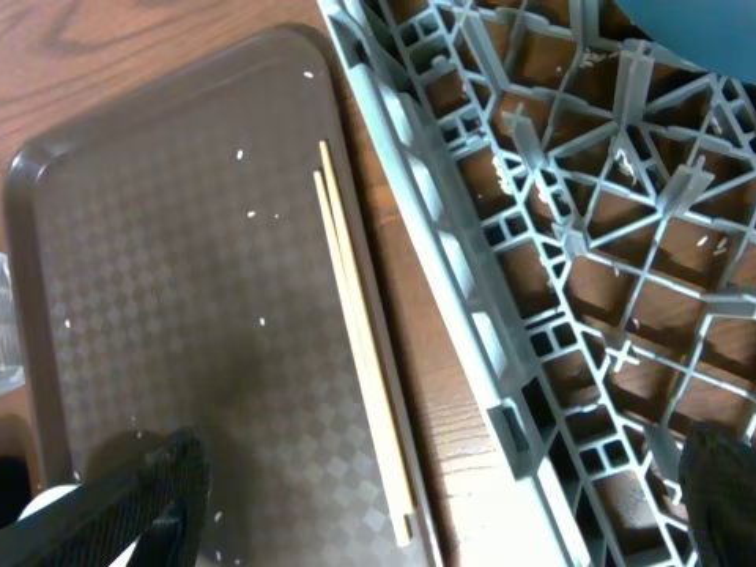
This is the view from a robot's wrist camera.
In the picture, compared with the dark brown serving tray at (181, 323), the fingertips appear lower.
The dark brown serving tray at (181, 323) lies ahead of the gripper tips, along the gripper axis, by 24 cm.
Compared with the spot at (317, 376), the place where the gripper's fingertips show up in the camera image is lower.
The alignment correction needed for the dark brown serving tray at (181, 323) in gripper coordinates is 19 cm to the left and 11 cm down.
